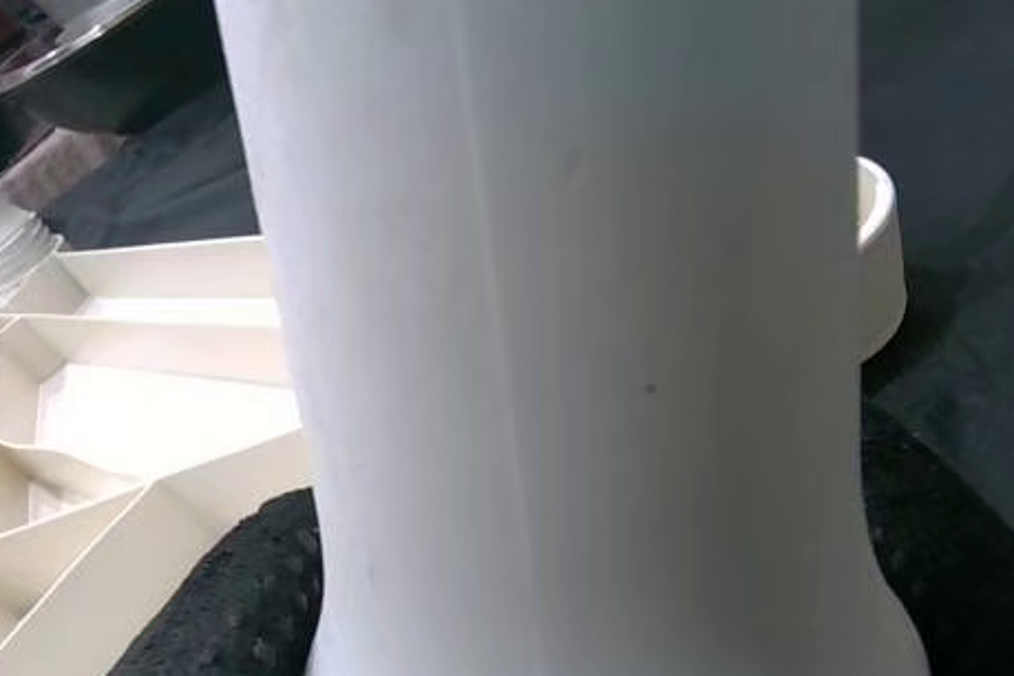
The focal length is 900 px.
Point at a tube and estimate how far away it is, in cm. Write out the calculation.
Location: (560, 347)
Edges: (315, 460), (859, 410)
Size in pixels = sqrt((859 - 315)^2 + (460 - 410)^2) = 546 px
Physical size: about 3.7 cm
Depth = focal length * physical size / size in pixels = 900 * 3.7 / 546 = 6.1 cm
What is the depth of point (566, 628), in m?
0.06
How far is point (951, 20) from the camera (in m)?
0.32
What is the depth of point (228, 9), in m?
0.06
